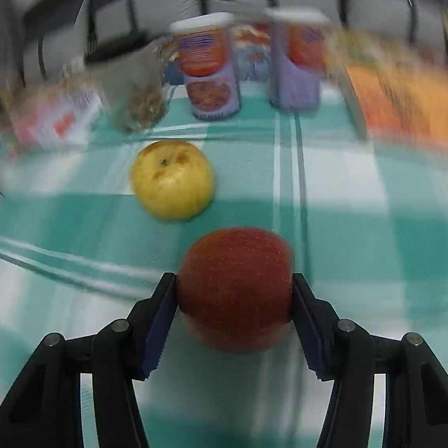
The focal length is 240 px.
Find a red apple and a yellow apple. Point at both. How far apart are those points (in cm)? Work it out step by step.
Red apple: pixel (235, 292), depth ≈ 9.5 cm
Yellow apple: pixel (173, 183), depth ≈ 16.5 cm
Gap across the image ≈ 6.8 cm
Depth gap = 16.5 - 9.5 = 7.0 cm
Straight-line distance = sqrt(gap across the image^2 + depth gap^2) = sqrt(6.8^2 + 7.0^2) = 9.8 cm
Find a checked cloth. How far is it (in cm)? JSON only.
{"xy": [386, 260], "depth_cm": 15.1}
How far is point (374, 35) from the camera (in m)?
0.665
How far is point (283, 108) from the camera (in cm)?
25.8
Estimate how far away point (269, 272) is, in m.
0.100
